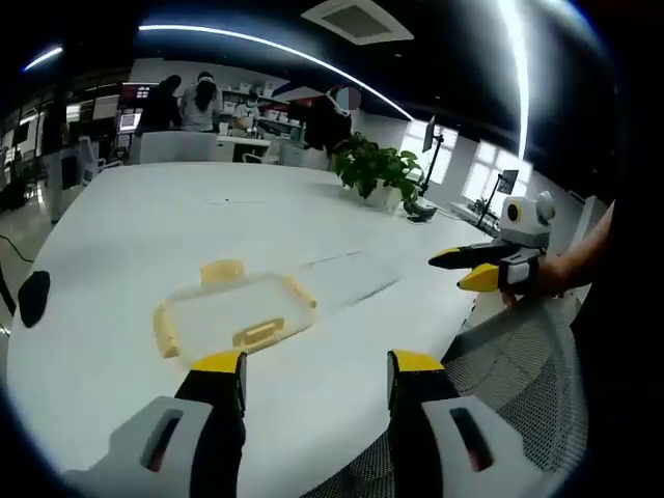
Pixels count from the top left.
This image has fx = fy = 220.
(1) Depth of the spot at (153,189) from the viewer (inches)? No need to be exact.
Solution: 19 in
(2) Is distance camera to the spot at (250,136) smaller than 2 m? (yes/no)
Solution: no
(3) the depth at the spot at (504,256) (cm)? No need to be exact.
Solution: 24 cm
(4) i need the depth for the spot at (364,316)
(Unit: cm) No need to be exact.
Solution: 30 cm
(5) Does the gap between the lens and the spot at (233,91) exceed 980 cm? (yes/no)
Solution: no
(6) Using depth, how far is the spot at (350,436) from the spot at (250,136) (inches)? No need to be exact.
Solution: 192 in
